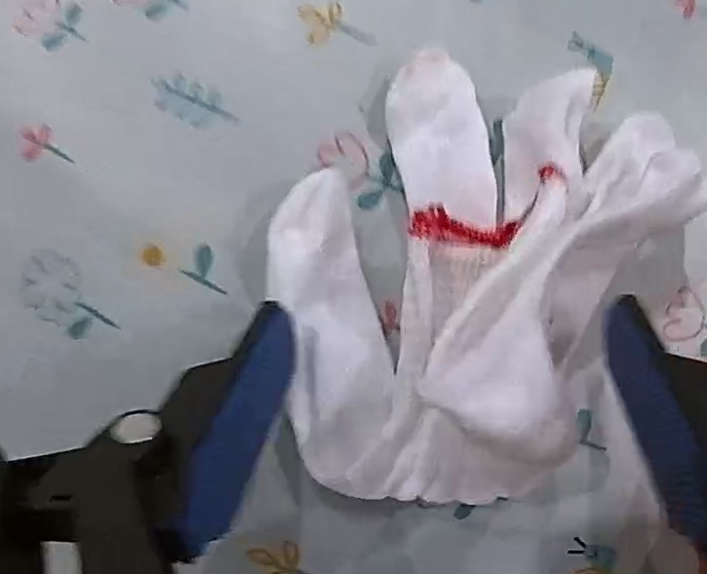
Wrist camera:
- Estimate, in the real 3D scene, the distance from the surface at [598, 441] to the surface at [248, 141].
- I'd say 11.3 centimeters.
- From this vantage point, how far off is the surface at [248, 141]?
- About 14.2 centimeters.
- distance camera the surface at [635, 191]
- 11.1 centimeters or so.
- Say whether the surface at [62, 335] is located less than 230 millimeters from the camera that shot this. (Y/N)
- Y.
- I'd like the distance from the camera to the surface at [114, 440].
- Depth: 8.2 centimeters.
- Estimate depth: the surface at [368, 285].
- The surface at [368, 285] sits about 13.9 centimeters away.
